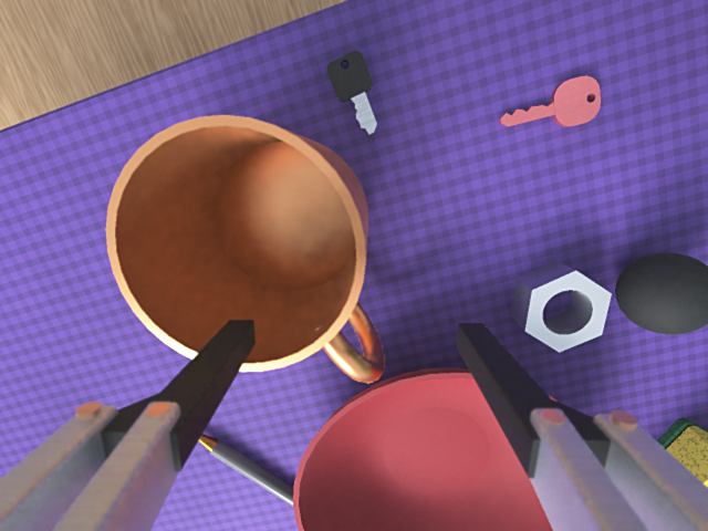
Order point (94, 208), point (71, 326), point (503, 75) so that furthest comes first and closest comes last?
point (71, 326) > point (94, 208) > point (503, 75)

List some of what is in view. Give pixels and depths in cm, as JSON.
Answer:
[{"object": "nut", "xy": [574, 316], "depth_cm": 19.3}, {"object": "ball", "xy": [665, 293], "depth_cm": 16.1}, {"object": "mug", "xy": [245, 242], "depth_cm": 19.6}, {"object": "key", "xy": [353, 86], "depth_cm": 17.3}, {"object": "pen", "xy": [248, 468], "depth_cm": 23.3}, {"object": "bowl", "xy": [415, 462], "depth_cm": 23.0}]

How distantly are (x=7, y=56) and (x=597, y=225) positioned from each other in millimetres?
1161

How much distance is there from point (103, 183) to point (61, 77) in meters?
0.874

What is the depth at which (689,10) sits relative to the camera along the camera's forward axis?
161 mm

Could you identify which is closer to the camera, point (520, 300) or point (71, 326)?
point (520, 300)

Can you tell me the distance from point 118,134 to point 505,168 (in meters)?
0.201

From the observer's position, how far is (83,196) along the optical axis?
0.198m

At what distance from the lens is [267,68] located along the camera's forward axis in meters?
0.176

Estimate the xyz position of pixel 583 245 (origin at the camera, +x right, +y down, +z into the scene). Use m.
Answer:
(0.122, -0.011, 0.192)

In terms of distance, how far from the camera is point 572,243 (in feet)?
0.629

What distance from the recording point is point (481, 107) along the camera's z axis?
0.578ft

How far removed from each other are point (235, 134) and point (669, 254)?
0.201m

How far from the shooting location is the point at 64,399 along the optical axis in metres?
0.235

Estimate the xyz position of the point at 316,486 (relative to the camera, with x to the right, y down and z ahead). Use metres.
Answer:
(-0.021, 0.128, 0.209)

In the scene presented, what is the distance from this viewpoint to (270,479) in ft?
0.774

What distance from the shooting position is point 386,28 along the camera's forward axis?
0.554ft

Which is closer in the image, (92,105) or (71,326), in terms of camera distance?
(92,105)
